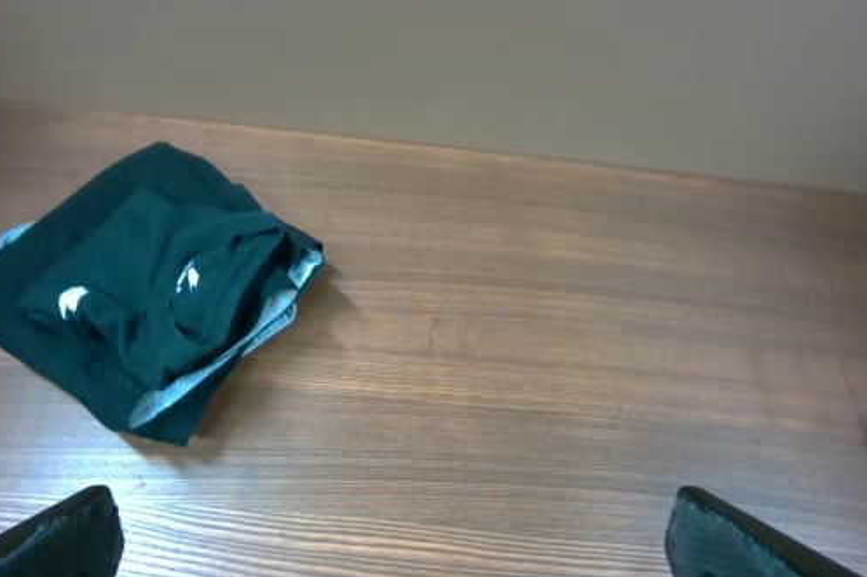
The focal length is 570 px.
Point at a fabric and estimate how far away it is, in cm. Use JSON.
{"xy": [136, 290], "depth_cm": 48.8}
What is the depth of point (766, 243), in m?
0.740
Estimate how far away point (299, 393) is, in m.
0.556
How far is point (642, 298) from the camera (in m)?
0.667
